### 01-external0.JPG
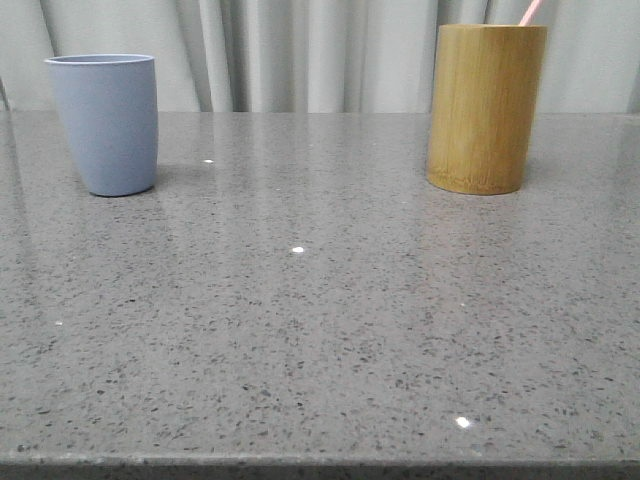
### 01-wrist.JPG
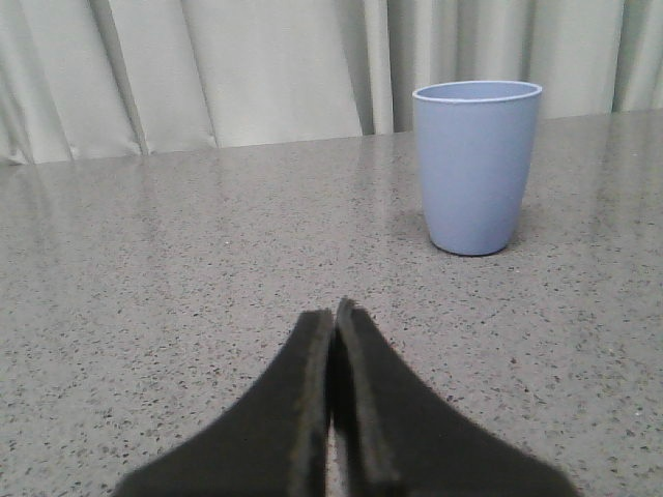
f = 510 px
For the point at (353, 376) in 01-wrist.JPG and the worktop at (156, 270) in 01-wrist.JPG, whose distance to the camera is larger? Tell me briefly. The worktop at (156, 270) in 01-wrist.JPG, by depth.
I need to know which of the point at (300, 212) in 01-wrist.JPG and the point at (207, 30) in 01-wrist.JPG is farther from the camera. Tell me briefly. That's the point at (207, 30) in 01-wrist.JPG.
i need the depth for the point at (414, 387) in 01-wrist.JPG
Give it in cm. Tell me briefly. About 8.3 cm from the camera.
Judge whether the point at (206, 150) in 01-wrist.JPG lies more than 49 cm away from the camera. Yep
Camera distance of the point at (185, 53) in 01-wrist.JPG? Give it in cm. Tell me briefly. 61.4 cm or so.
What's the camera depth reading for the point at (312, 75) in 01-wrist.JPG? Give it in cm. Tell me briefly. Its depth is about 63.9 cm.
